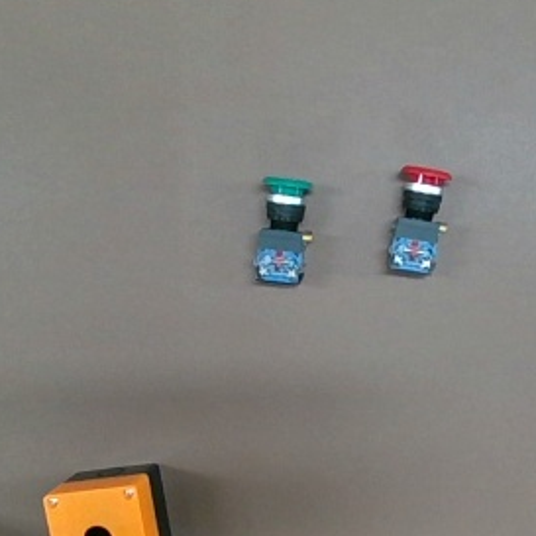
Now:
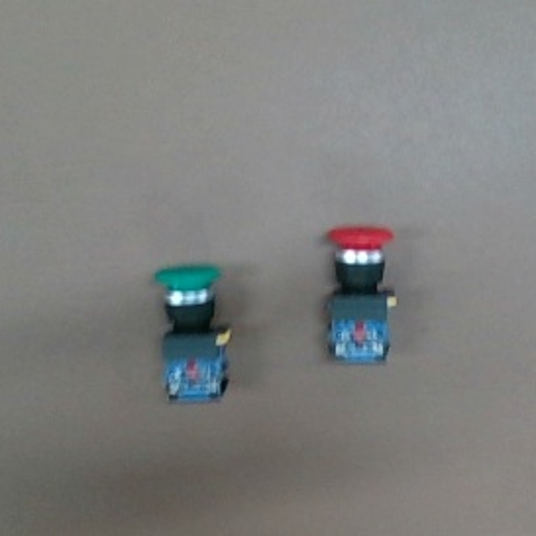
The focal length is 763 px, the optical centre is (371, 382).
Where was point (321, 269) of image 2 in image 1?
[390, 199]
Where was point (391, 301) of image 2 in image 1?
[442, 228]
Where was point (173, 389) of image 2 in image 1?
[262, 271]
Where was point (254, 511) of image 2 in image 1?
[304, 388]
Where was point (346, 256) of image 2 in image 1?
[413, 186]
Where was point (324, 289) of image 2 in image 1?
[391, 216]
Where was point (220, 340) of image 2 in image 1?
[305, 239]
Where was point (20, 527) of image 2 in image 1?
[113, 372]
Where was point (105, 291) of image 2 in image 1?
[220, 190]
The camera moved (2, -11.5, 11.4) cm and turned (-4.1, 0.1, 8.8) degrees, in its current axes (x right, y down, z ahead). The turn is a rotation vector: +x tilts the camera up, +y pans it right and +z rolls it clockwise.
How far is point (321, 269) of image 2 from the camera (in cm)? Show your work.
In image 1: (390, 199)
Lens distortion: small
Without the rotation = (390, 199) rotated by (4.1, -0.1, -8.8) degrees = (356, 140)
Shift in y = 140 − 269 = -129 px
Pixels from centre = 140 − 382 = -242 px
Depth = (focal length × move down − pixels from centre × move ahead) / shift = (763 × (-11.5) − (-242) × 11.4) / (-129) = (-8774.5 − (-2758.8)) / (-129) = -6015.7 / (-129) = 46.6 cm
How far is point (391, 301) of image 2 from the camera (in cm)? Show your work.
In image 1: (442, 228)
Lens distortion: small
Without the rotation = (442, 228) rotated by (4.1, -0.1, -8.8) degrees = (413, 161)
Shift in y = 161 − 301 = -140 px
Pixels from centre = 161 − 382 = -221 px
Depth = (focal length × move down − pixels from centre × move ahead) / shift = (763 × (-11.5) − (-221) × 11.4) / (-140) = (-8774.5 − (-2519.4)) / (-140) = -6255.1 / (-140) = 44.7 cm
